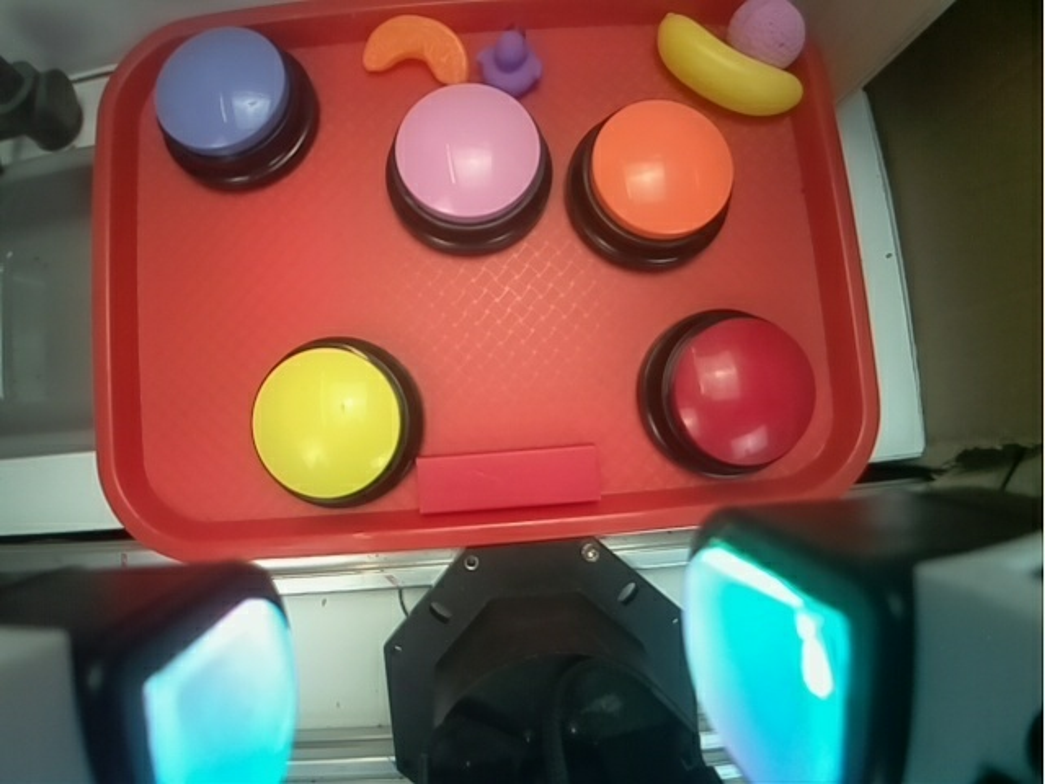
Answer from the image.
from the camera's view, the pink button is, relative to the red tray seen at column 164, row 325, on the right.
The answer for where the pink button is vertically in the image relative to the red tray seen at column 164, row 325 is up.
